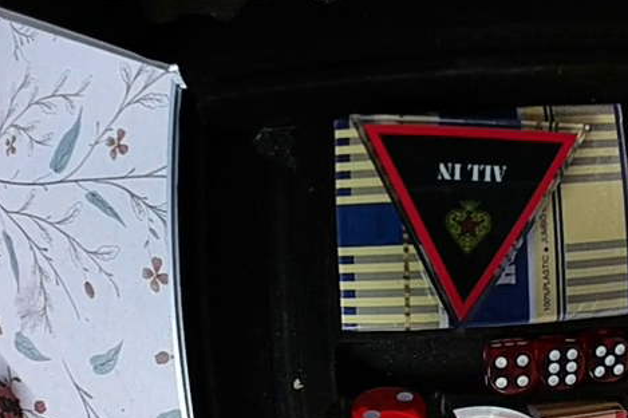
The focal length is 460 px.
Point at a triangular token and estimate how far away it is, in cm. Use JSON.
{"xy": [469, 188], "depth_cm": 12.2}
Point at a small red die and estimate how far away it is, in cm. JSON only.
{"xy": [609, 357], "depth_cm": 12.8}
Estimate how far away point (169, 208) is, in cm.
14.0
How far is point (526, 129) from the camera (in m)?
0.12
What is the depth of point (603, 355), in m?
0.13
